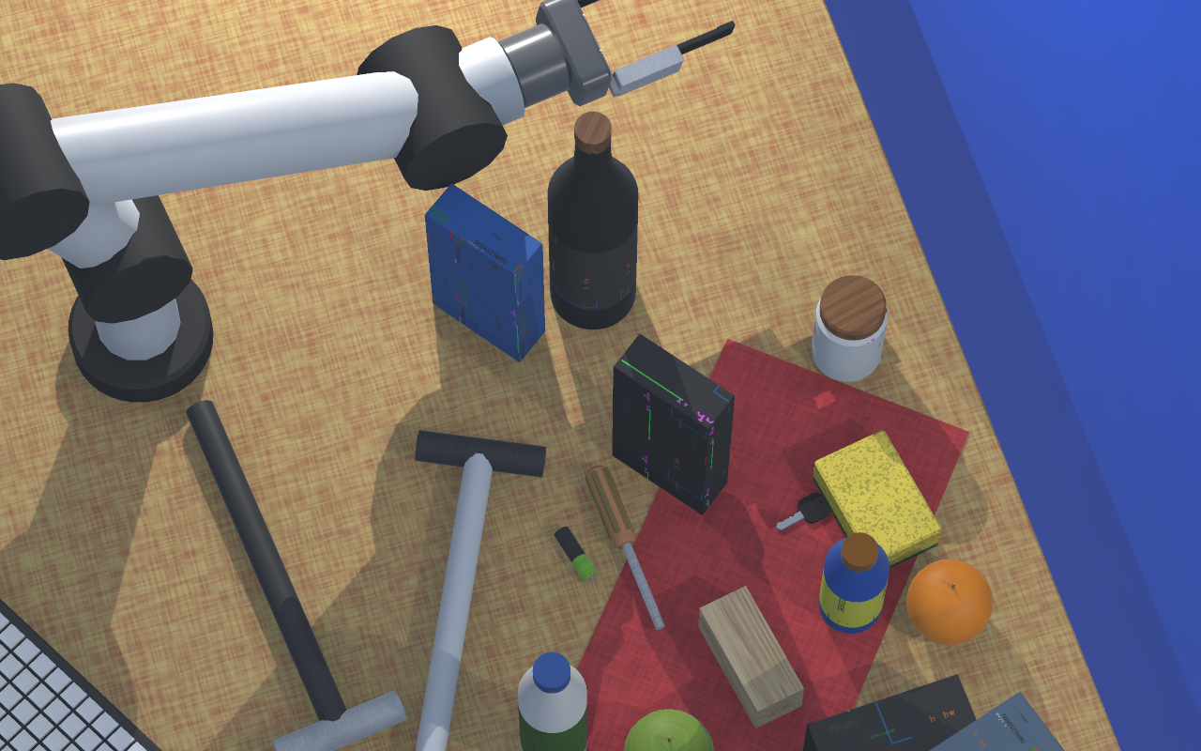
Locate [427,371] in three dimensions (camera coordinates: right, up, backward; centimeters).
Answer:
(-15.1, 0.4, -315.5)

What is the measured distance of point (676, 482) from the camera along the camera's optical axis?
121.04 inches

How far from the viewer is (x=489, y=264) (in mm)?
3019

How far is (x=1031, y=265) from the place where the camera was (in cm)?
355.7

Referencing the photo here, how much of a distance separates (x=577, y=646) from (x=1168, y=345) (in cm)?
59.1

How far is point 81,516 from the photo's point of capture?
10.162 feet

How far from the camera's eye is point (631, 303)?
10.413 ft

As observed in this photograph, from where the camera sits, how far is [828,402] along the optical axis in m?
3.14

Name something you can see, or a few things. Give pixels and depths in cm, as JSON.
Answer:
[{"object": "bottle", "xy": [854, 584], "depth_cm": 296.7}, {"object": "hammer", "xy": [287, 605], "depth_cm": 303.7}]

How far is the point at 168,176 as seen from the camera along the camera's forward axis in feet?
9.39

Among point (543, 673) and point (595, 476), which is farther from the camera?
point (595, 476)

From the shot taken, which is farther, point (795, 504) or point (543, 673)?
point (795, 504)

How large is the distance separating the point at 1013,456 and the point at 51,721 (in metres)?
1.25

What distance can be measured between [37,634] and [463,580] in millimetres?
361

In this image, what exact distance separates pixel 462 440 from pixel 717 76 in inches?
17.12

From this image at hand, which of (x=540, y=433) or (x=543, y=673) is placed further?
(x=540, y=433)

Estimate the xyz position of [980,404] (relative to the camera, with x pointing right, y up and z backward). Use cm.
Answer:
(33.1, -2.5, -314.3)

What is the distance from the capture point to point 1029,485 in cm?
382.2
